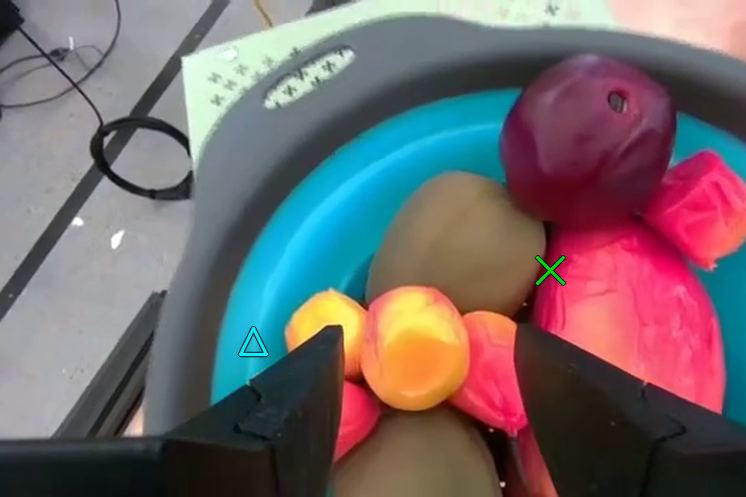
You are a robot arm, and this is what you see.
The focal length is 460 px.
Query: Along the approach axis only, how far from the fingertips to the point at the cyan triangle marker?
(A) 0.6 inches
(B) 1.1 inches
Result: (B)
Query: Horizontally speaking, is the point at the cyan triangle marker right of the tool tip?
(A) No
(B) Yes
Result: (A)
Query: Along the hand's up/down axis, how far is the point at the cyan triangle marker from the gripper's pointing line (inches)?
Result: down: 0.6 inches
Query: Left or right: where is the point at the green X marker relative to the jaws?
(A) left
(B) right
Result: (B)
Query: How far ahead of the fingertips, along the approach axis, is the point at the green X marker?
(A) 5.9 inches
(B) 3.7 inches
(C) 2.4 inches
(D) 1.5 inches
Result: (D)
